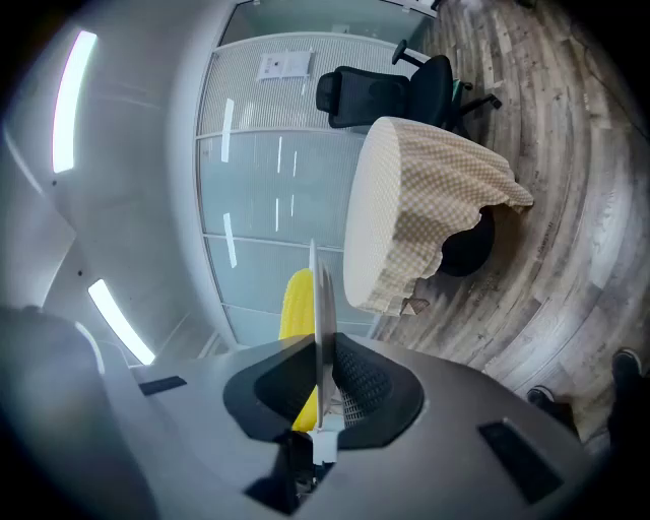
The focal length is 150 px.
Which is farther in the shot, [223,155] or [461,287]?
[223,155]

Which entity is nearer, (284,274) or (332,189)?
(332,189)

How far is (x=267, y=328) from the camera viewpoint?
2.126 meters

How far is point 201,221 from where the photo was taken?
140.3 centimetres

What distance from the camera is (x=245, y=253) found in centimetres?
157.8

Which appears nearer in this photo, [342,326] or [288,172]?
[288,172]

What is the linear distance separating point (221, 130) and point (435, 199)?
1744 millimetres

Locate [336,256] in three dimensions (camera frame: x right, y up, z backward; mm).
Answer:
(111, 20, -1581)

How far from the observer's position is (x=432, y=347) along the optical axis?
0.776 meters

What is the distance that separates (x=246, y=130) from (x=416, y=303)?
1.847m

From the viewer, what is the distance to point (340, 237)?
1.484 metres

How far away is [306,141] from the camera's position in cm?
109.3

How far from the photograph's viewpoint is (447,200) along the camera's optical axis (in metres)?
0.272

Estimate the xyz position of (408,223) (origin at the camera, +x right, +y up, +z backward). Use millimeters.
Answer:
(179, 74, -304)

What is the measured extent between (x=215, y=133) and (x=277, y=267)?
4.940 ft

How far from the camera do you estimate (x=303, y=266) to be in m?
1.638

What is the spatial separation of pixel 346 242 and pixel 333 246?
0.355 meters

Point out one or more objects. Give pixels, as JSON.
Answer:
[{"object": "plate", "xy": [322, 296]}, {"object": "corn", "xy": [297, 306]}]
